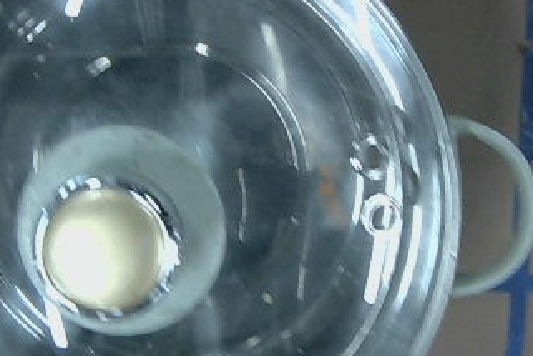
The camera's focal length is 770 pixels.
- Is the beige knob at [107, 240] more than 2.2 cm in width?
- Yep.
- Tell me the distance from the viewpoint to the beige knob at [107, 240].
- About 23 cm.
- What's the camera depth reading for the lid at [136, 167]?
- About 25 cm.
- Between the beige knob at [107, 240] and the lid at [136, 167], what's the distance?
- About 3 cm.
